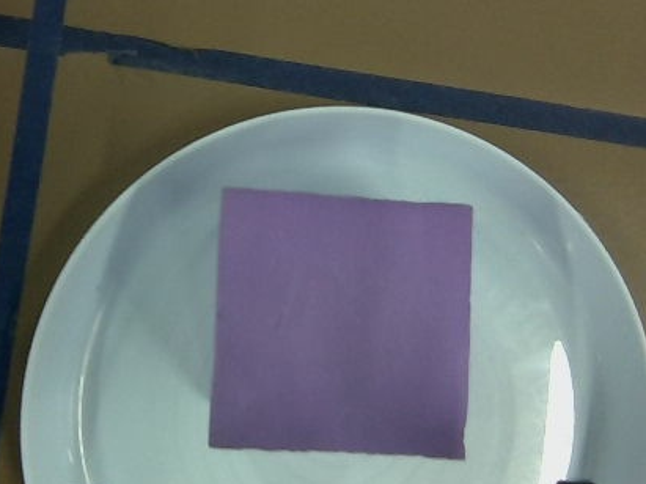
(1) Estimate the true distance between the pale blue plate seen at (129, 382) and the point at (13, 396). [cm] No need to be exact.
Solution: 4 cm
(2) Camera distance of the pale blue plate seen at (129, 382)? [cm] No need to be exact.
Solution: Roughly 22 cm.
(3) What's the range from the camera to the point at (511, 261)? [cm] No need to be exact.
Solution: The point at (511, 261) sits about 24 cm away.
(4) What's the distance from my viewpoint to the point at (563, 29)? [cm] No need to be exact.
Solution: Around 25 cm.
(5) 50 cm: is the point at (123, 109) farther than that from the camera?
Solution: no
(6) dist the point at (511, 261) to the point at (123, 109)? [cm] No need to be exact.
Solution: It comes to 13 cm.
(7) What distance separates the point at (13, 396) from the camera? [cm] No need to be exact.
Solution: 22 cm.
